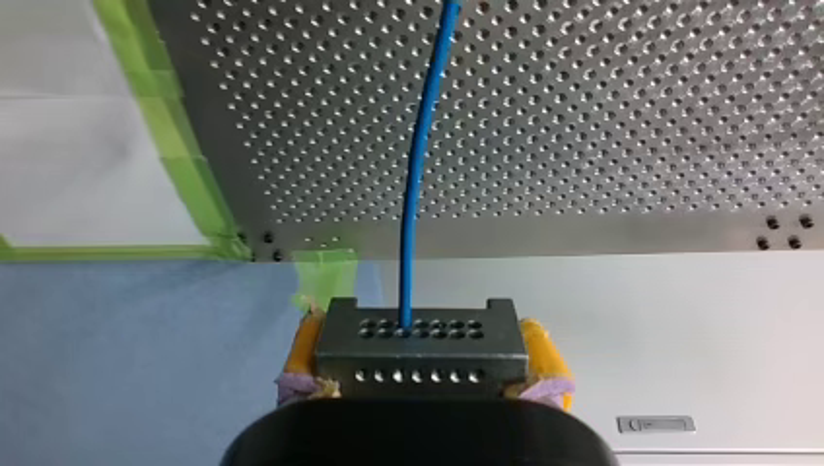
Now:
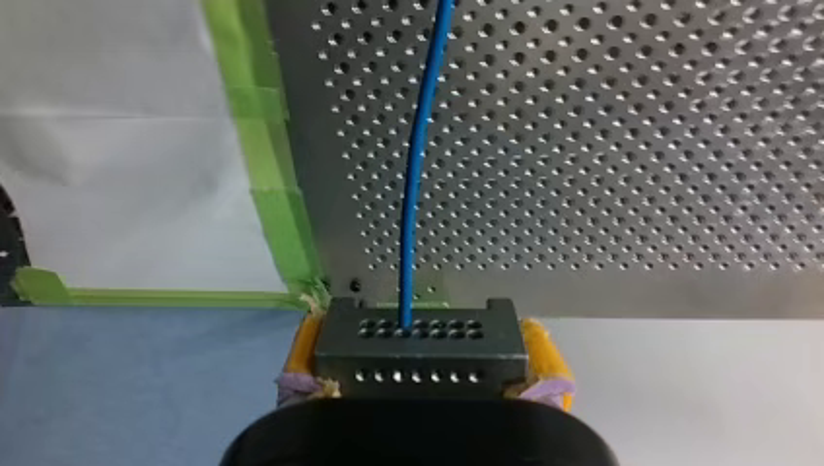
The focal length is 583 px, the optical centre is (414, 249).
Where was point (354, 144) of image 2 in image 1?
[245, 116]
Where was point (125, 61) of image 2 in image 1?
[31, 49]
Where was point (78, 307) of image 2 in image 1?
[25, 262]
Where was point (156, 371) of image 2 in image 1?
[103, 316]
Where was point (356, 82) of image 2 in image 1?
[238, 63]
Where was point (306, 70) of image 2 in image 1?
[191, 55]
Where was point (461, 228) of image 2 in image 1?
[352, 186]
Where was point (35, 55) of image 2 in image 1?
out of view
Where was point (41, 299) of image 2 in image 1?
out of view
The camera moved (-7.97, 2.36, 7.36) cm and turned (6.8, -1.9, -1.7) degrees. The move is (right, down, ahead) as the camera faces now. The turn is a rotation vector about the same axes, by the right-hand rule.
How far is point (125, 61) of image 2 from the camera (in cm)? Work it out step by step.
Same point in image 1: (31, 49)
Lens distortion: small
Corrected for the turn = (31, 49) rotated by (-6.8, 1.9, 1.7) degrees = (75, 117)
Parallax in y = 117 − 61 = 56 px
Pixels from centre = 117 − 249 = -132 px
Depth = (focal length × move down − pixels from centre × move ahead) / parallax = (583 × 2.36 − (-132) × 7.36) / 56 = (1375.88 − (-971.52)) / 56 = 2347.4 / 56 = 41.9 cm
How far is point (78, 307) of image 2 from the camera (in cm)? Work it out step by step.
Same point in image 1: (25, 262)
Lens distortion: small
Corrected for the turn = (25, 262) rotated by (-6.8, 1.9, 1.7) degrees = (48, 320)
Parallax in x = 48 − 78 = -30 px
Pixels from centre = 48 − 414 = -366 px
Depth = (focal length × move right − pixels from centre × move ahead) / parallax = (583 × (-7.97) − (-366) × 7.36) / (-30) = (-4646.51 − (-2693.76)) / (-30) = -1952.75 / (-30) = 65.1 cm
